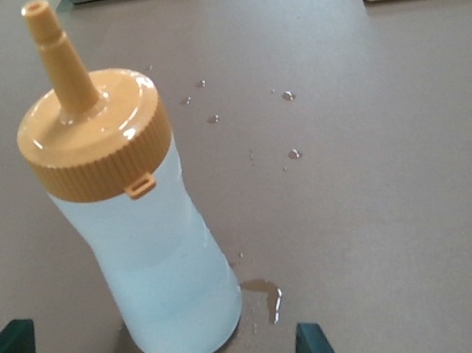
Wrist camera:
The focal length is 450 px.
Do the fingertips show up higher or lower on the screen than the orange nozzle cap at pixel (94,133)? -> The fingertips are lower in the photo.
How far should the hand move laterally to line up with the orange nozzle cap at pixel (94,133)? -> Should be 2.3 centimeters left.
